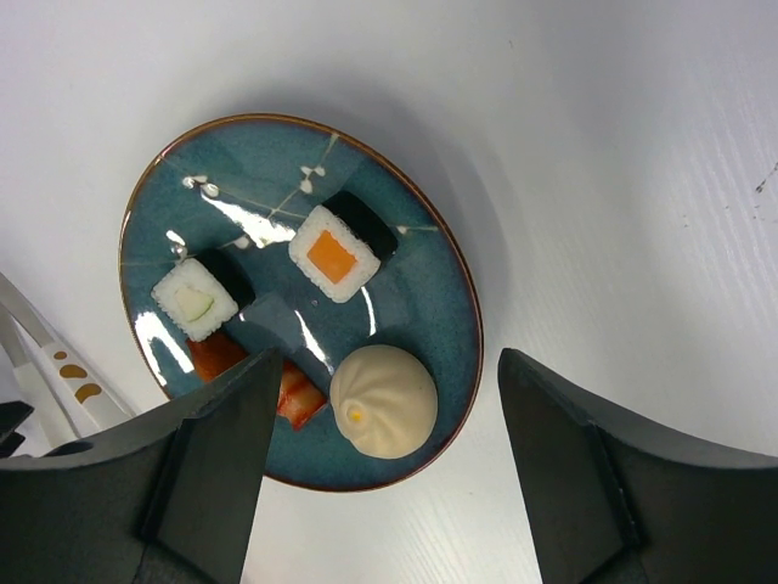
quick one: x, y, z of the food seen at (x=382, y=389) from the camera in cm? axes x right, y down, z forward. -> -0.6, 4.4, 22.8
